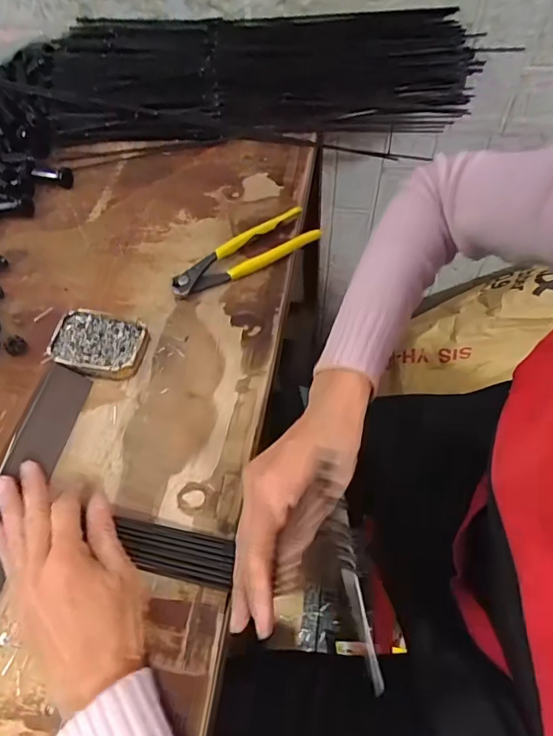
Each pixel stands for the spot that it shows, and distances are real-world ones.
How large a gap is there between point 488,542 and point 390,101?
0.508 metres

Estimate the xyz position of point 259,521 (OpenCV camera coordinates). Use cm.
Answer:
(-1.1, 9.8, 30.5)

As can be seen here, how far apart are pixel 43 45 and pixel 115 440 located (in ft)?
1.902

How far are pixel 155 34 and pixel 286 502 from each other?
0.633 meters

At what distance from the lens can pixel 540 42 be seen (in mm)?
605

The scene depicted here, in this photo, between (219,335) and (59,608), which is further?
(219,335)

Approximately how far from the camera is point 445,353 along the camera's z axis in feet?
2.958

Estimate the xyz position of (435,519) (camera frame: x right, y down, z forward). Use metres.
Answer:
(0.163, 0.155, 0.494)

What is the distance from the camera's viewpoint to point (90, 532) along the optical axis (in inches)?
13.21

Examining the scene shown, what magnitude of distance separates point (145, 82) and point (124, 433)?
17.56 inches

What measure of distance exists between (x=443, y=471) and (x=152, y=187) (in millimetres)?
456

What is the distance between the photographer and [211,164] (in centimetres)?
56.5

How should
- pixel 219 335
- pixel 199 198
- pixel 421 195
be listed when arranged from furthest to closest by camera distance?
pixel 199 198
pixel 219 335
pixel 421 195

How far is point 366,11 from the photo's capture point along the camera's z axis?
1.943ft

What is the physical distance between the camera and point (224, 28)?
1.923 ft

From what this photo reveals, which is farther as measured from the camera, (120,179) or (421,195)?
(120,179)

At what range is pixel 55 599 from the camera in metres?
0.294

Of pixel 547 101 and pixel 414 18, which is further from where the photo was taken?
pixel 547 101

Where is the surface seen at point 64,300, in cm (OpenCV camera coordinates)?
(-22.4, -7.2, 48.5)

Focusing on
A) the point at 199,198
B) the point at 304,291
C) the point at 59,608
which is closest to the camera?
the point at 59,608

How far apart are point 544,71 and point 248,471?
0.666m

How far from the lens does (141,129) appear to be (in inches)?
22.87

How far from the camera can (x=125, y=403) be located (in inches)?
16.78
